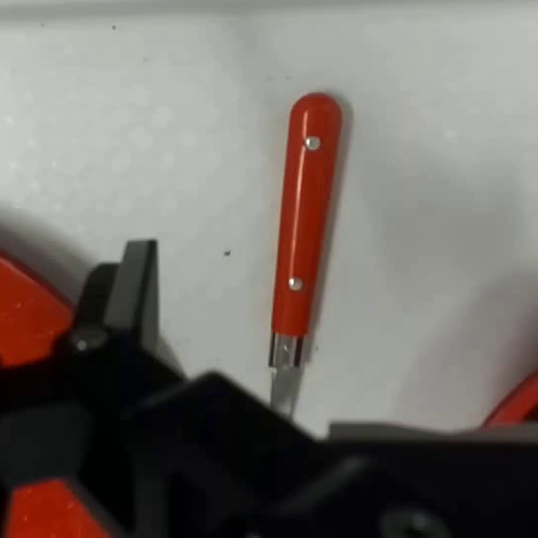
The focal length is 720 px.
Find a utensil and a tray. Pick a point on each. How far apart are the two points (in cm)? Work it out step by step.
Utensil: at (307, 213), depth ~ 25.4 cm
Tray: at (470, 96), depth ~ 24.9 cm
Gap in the image plane ~ 6.9 cm
Depth gap = 25.4 - 24.9 = 0.5 cm
Distance = sqrt(gap in the image plane**2 + depth gap**2) = sqrt(6.9**2 + 0.5**2) = 6.9 cm
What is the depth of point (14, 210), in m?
0.28
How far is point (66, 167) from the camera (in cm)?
27.0
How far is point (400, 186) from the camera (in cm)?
25.8
